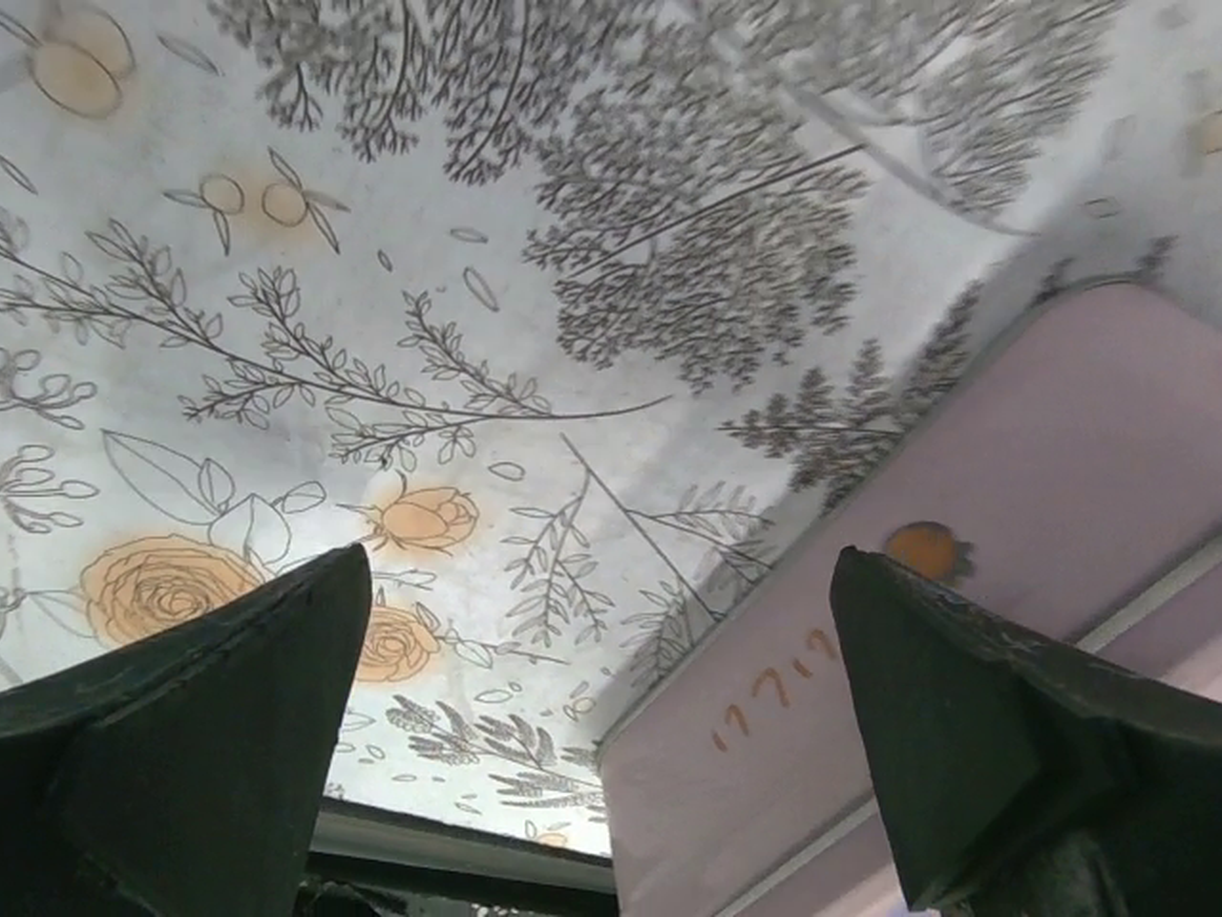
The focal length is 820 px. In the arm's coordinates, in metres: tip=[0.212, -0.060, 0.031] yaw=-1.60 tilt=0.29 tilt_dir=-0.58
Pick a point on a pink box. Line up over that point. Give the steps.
Pink box: pixel (1119, 440)
Where the gripper would land: (586, 490)
Error right in the picture ≈ 0.082 m
Error up in the picture ≈ 0.029 m
Picture right, in the arm's axes = (cos(yaw), sin(yaw)) = (cos(-1.60), sin(-1.60)) = (-0.029, -1.000)
Picture up, in the arm's axes = (-sin(yaw), cos(yaw)) = (1.000, -0.029)
Move = error right · picture right + error up · picture up = 0.082 · (-0.029, -1.000) + 0.029 · (1.000, -0.029) = (0.027, -0.083) m
Goal = tip + move = (0.212, -0.060) + (0.027, -0.083) = (0.239, -0.143) m
Distance to move = √(0.027² + (-0.083)²) = 0.087 m
Lined up before the move (within 0.02 m)? 0.087 ≥ 0.02, so no
